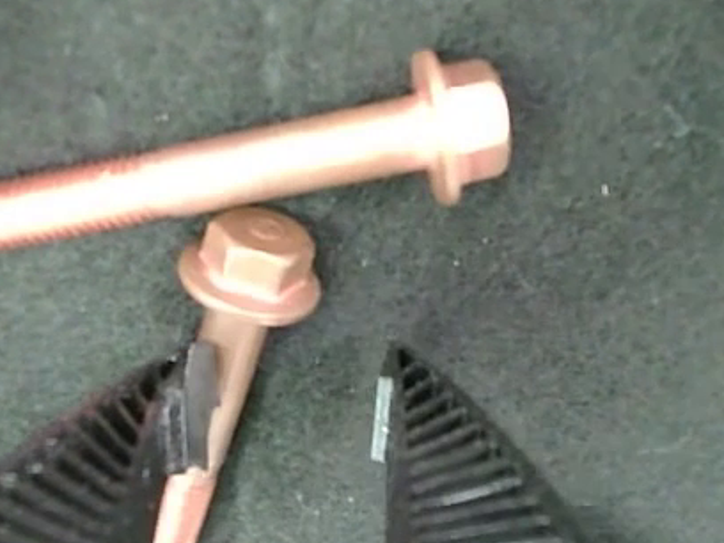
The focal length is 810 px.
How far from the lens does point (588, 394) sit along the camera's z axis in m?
0.15

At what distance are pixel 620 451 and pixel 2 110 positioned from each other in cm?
12.3

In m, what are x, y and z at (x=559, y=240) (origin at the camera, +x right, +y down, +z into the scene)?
(0.031, -0.005, 0.131)

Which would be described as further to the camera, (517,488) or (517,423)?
(517,423)

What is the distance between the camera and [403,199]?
0.12 m

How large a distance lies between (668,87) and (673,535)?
9.6 centimetres

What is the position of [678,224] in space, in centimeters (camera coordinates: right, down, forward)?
(4.9, -0.8, 13.3)

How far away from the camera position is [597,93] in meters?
0.12

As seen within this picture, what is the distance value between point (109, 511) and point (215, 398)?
0.124 ft

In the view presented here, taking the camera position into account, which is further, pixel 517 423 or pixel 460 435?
pixel 517 423

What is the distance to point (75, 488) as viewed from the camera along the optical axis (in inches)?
3.62

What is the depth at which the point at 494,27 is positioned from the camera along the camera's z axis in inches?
4.34

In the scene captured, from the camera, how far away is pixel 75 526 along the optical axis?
0.09m

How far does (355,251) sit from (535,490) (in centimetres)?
4.4

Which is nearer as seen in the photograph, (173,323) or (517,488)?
(517,488)

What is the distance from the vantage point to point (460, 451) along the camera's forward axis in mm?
105

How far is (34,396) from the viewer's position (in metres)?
0.13

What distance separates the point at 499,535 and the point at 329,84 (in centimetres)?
6.1

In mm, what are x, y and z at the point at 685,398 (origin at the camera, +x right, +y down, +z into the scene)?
(57, 22, 154)

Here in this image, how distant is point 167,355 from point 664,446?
9.3 centimetres

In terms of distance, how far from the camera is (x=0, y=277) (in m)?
0.12
